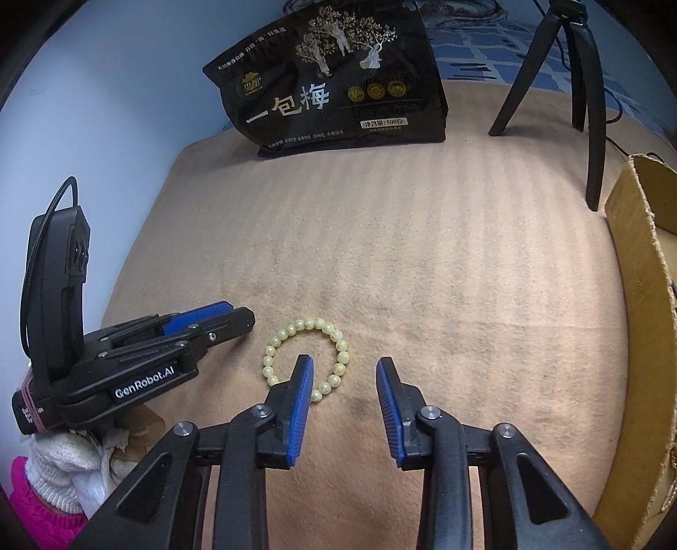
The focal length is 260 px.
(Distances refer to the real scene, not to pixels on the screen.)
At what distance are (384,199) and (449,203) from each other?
2.06 inches

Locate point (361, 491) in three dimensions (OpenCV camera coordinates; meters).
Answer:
(0.012, 0.114, 0.119)

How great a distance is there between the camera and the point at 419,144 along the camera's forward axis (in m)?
0.211

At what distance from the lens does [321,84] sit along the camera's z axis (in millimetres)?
194

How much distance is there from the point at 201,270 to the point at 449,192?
0.249 m

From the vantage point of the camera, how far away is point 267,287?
20.5 centimetres

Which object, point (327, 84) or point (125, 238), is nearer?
point (327, 84)

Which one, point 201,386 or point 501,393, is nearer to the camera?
point 501,393

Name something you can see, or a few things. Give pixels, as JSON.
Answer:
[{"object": "bead bracelet", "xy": [338, 336]}]

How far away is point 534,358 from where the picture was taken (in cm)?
11.4

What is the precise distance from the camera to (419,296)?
15.6 cm

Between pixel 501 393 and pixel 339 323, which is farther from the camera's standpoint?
pixel 339 323

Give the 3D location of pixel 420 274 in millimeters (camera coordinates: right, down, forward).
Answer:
(51, -12, 161)

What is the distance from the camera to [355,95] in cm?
19.3

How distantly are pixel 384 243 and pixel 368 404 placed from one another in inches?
4.26

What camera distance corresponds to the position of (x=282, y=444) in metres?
0.067

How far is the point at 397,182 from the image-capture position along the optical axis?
0.200 metres

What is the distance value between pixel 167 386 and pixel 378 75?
27.3cm
